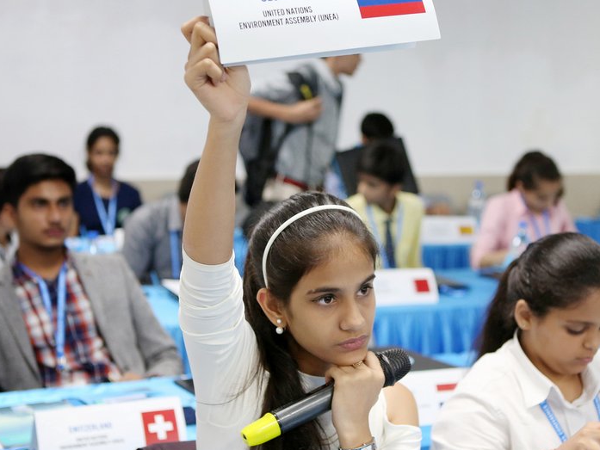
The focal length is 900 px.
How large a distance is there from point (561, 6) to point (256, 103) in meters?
4.33

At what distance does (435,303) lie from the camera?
3.69 metres

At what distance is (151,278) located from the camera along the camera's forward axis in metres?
4.12

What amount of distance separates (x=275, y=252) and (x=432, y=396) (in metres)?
1.05

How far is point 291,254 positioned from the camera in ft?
4.33

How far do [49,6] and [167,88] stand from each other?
101cm

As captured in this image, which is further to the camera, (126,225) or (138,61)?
(138,61)

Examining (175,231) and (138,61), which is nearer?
(175,231)

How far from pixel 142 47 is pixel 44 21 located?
0.72m

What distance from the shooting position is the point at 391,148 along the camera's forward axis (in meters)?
4.31

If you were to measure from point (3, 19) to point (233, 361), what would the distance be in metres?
5.17

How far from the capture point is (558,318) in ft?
5.71

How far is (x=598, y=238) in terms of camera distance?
7.13 meters

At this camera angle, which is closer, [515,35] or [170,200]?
[170,200]

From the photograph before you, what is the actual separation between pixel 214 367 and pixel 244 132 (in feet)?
10.3

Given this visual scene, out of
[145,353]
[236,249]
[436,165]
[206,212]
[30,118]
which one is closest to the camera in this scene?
[206,212]

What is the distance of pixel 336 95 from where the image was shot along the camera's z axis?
4.56 m

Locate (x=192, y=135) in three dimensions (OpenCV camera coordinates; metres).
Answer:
(-0.80, -0.66, 6.73)

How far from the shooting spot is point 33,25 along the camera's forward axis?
5.97 meters

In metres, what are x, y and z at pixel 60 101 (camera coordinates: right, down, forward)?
(-1.66, -0.86, 6.36)

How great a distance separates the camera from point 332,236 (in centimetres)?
133

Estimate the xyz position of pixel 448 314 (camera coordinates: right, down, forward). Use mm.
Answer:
(606, 364, 3631)

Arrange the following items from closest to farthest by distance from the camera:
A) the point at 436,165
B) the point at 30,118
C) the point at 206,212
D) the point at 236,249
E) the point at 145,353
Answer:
the point at 206,212 → the point at 145,353 → the point at 236,249 → the point at 30,118 → the point at 436,165
